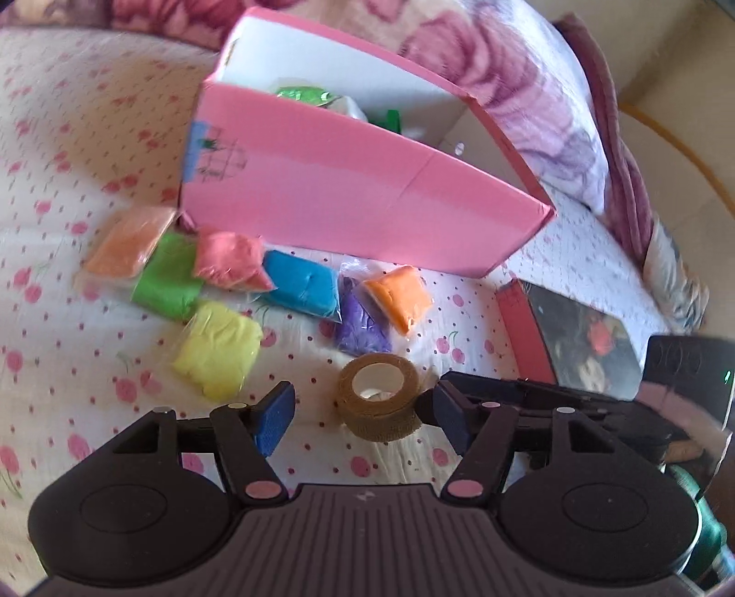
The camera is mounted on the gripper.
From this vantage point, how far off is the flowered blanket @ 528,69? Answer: 41.6 cm.
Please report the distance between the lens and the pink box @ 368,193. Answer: 20.7 cm.
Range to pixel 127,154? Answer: 20.6 cm.
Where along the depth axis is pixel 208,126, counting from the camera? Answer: 14.2 cm.
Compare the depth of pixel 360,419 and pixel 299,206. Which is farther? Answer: Pixel 299,206.
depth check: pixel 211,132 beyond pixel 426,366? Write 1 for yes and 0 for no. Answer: 0
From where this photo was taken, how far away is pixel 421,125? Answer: 37.9 cm.
